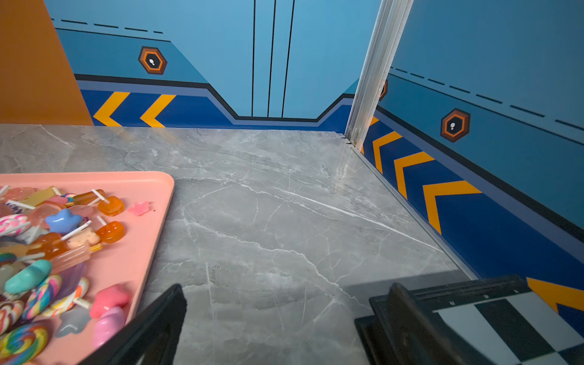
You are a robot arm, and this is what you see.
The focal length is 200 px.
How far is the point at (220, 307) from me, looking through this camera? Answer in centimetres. 17.6 centimetres
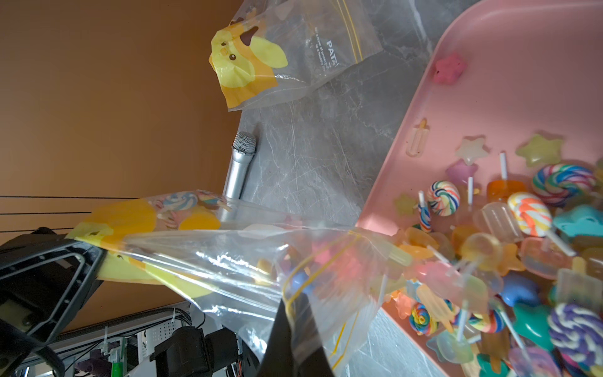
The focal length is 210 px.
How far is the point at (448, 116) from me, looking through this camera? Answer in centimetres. 19.1 centimetres
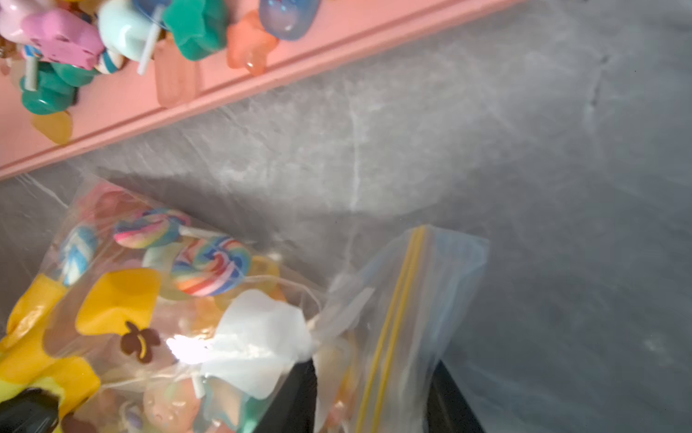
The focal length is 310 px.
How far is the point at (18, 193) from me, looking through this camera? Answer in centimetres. 20.6 centimetres
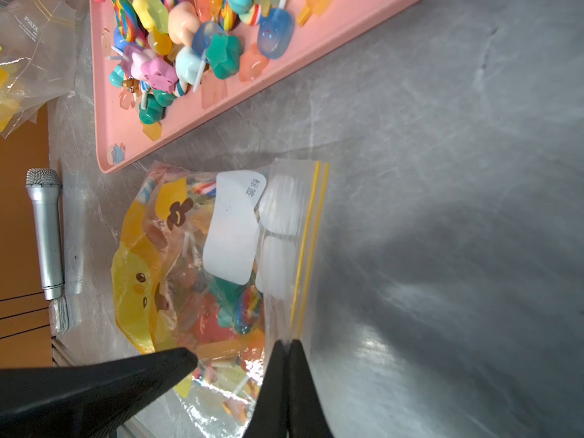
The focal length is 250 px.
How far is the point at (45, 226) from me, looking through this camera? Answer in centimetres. 45.7 centimetres
